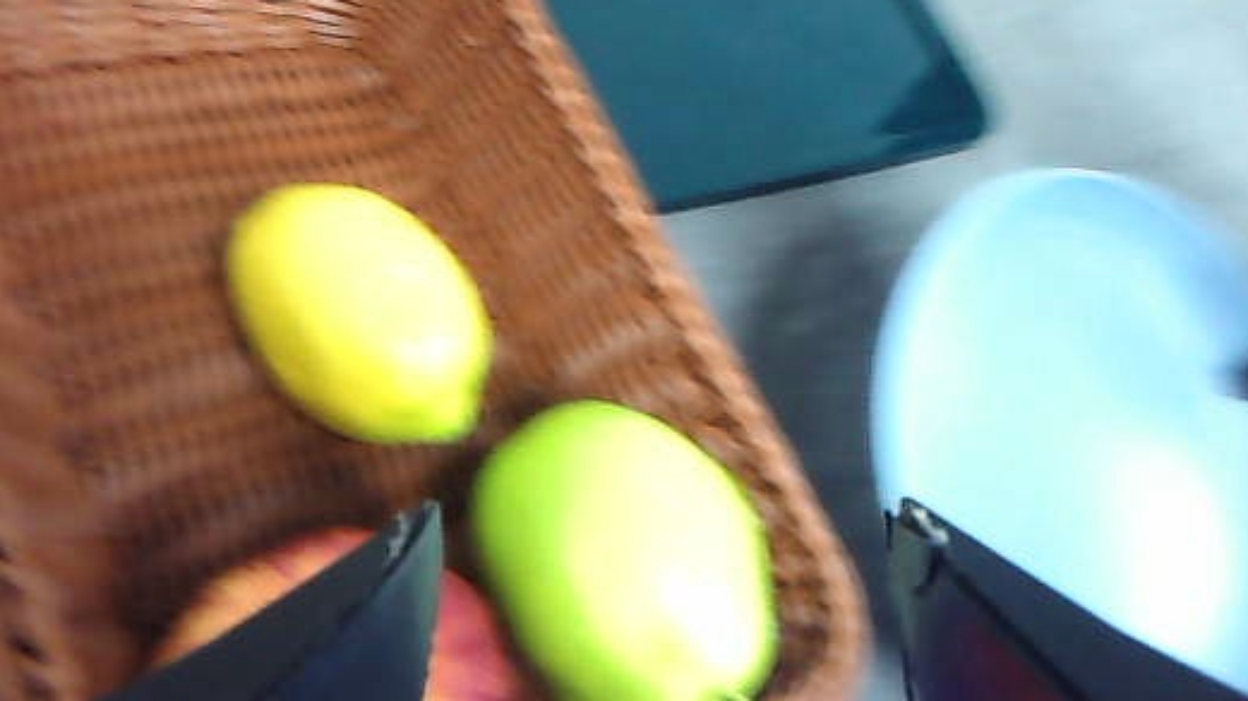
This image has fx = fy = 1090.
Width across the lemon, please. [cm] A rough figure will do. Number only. 6
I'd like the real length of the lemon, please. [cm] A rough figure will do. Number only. 8
